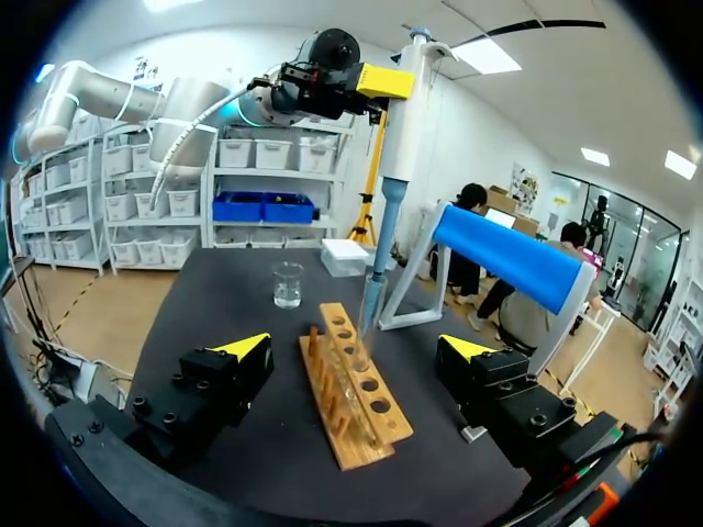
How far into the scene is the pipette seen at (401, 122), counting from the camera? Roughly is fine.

0.15 m

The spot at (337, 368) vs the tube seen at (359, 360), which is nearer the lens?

the tube seen at (359, 360)

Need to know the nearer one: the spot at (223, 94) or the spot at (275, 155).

the spot at (223, 94)

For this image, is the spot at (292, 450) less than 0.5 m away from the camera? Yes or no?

yes

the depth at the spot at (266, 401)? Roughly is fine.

0.26 m

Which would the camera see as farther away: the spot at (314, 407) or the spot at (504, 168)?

the spot at (504, 168)

